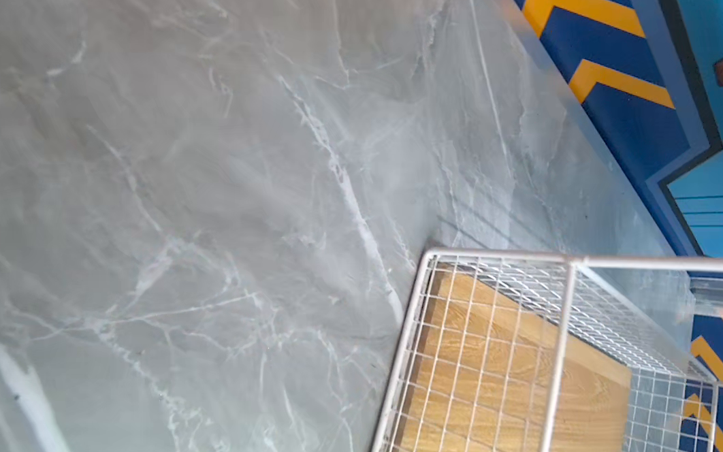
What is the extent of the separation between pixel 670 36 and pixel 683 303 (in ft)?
1.312

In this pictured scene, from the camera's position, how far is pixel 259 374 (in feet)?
0.574

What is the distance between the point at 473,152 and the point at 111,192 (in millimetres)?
174

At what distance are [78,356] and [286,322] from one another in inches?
2.46

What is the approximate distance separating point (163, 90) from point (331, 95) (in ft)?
0.205

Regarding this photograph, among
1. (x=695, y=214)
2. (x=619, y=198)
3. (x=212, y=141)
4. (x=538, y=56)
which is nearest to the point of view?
(x=212, y=141)

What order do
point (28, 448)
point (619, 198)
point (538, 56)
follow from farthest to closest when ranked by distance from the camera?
point (619, 198) > point (538, 56) > point (28, 448)

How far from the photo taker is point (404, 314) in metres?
0.219

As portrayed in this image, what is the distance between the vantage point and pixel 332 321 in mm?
194

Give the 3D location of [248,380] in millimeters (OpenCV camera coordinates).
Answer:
(-38, 52, 173)

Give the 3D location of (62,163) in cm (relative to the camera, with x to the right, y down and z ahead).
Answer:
(-8.0, -1.6, 14.3)

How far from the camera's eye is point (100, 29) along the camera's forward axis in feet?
0.488

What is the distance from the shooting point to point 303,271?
7.32 inches

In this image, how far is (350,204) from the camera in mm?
200

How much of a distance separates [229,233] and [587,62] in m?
0.309

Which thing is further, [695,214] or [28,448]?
[695,214]

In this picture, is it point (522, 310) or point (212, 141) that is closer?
point (212, 141)

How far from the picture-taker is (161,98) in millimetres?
157

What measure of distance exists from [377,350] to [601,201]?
0.882 ft

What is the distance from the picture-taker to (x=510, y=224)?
279 millimetres

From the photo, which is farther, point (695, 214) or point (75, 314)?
point (695, 214)

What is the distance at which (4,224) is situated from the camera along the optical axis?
136mm

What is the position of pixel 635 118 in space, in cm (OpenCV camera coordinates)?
(24.5, -9.0, 37.5)
